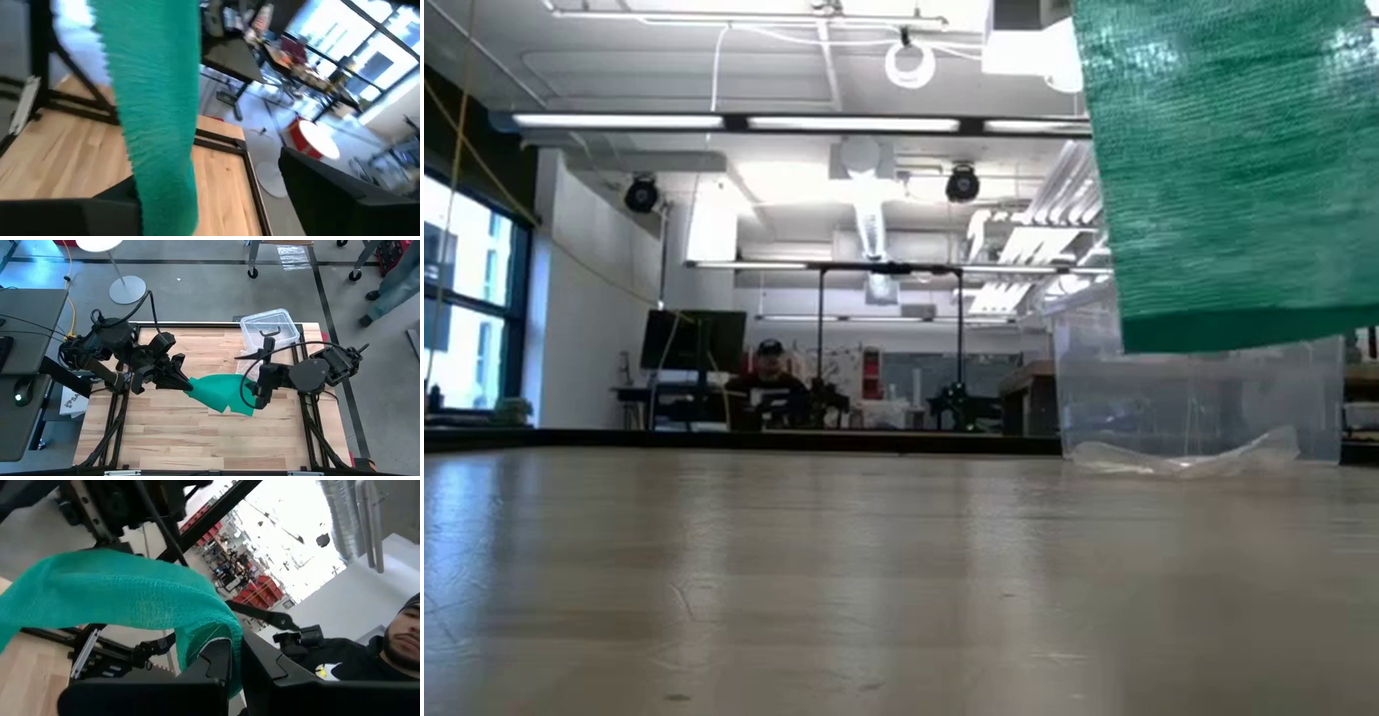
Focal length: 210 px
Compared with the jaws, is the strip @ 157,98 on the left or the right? Left.
